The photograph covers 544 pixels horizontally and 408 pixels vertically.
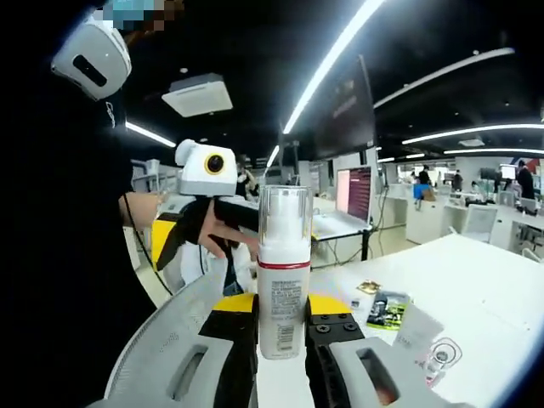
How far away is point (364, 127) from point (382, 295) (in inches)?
20.75

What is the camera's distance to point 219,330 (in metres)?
0.06

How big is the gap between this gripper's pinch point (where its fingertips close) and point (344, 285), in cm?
45.6

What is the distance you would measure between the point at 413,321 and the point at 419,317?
0.01m

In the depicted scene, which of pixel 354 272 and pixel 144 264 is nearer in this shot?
pixel 354 272

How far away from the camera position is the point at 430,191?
6.906ft

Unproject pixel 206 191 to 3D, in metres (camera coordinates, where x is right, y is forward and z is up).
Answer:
(-0.095, 0.209, 0.026)

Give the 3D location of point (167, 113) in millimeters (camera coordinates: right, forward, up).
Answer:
(-2272, 2611, 1966)

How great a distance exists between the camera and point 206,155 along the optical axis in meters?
0.20

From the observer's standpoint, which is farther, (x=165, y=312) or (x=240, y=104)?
(x=240, y=104)

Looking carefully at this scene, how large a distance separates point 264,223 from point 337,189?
91.7 cm

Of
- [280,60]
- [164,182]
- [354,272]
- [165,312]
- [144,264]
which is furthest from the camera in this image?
[164,182]

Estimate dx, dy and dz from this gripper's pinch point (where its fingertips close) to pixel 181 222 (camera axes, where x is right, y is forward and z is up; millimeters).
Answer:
(-106, 22, 46)

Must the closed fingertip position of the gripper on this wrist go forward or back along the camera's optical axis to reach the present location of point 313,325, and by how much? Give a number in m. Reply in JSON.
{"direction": "back", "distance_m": 0.054}

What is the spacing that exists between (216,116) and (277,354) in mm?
4117

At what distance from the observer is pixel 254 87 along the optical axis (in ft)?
7.93

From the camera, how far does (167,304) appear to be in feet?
0.65

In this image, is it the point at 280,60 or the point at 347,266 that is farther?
the point at 280,60

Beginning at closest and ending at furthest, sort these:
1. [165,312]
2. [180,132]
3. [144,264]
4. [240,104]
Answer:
[165,312], [144,264], [240,104], [180,132]

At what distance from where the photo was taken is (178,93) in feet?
5.79

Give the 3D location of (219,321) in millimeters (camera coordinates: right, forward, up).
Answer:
(-30, 71, -53)

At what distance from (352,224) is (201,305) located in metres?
0.63

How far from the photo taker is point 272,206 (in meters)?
0.09

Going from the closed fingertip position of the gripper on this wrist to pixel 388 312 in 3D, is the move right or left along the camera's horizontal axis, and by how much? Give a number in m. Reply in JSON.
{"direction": "right", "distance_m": 0.248}

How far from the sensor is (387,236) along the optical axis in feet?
9.63

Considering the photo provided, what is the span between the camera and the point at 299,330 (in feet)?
0.30

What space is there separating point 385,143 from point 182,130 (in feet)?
19.65
